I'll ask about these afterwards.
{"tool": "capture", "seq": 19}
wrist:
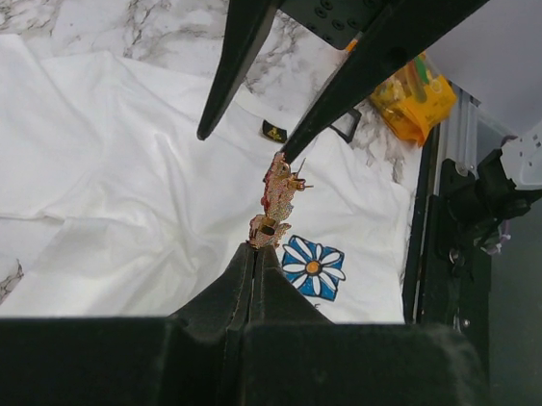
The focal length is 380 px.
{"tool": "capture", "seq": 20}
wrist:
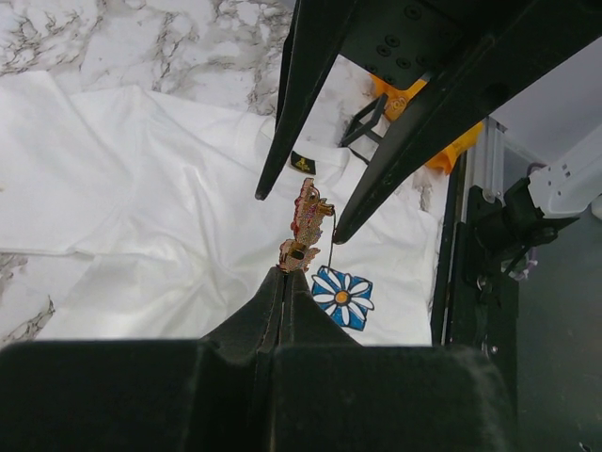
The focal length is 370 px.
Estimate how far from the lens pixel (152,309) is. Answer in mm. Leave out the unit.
356
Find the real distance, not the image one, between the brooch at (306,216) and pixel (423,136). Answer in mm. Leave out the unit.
53
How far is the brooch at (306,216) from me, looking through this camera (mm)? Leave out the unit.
148
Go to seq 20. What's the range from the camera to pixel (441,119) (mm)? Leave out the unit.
121
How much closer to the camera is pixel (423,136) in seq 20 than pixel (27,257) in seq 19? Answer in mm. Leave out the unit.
221
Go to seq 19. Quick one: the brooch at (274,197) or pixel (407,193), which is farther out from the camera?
pixel (407,193)
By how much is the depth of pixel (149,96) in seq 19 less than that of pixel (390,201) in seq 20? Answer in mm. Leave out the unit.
98
